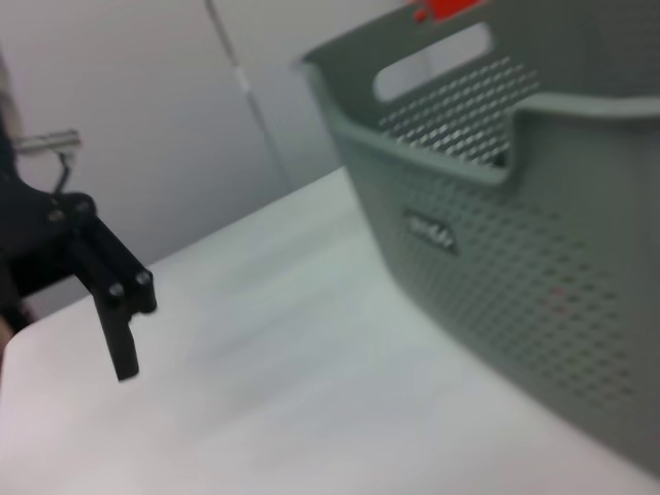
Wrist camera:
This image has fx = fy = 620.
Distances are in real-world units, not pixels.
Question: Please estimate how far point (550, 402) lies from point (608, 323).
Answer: 10.0 centimeters

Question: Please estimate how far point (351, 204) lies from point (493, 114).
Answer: 19.3 centimeters

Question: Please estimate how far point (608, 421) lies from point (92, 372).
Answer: 44.0 centimeters

